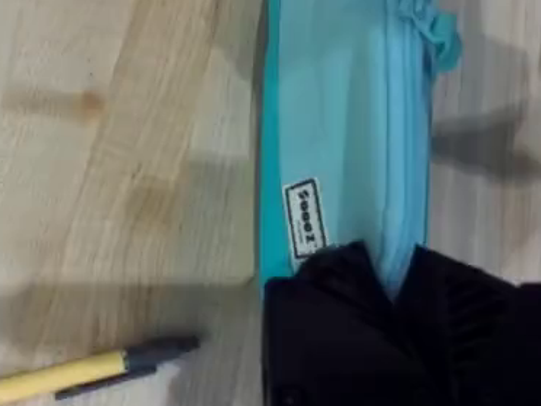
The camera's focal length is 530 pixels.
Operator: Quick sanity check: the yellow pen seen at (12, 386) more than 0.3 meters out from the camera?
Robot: no
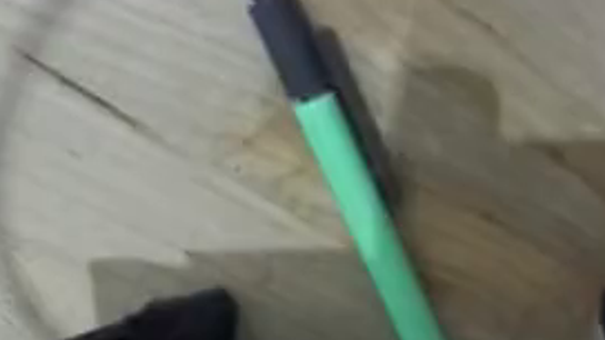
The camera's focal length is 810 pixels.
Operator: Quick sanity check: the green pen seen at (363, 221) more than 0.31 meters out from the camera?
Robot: no
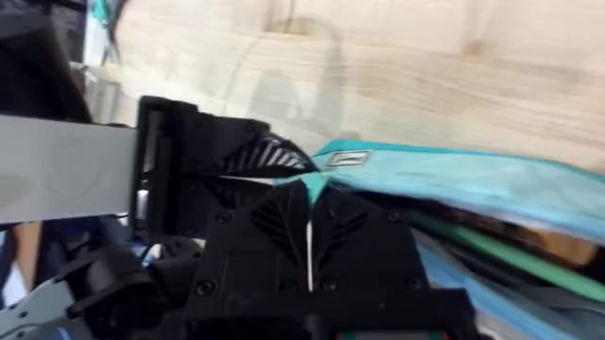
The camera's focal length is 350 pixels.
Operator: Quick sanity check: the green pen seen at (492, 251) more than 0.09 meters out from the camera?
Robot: yes
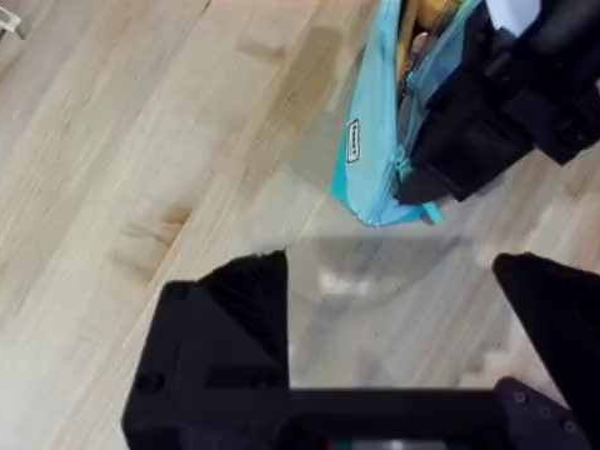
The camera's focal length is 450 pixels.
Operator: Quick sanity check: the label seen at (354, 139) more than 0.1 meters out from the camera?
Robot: yes
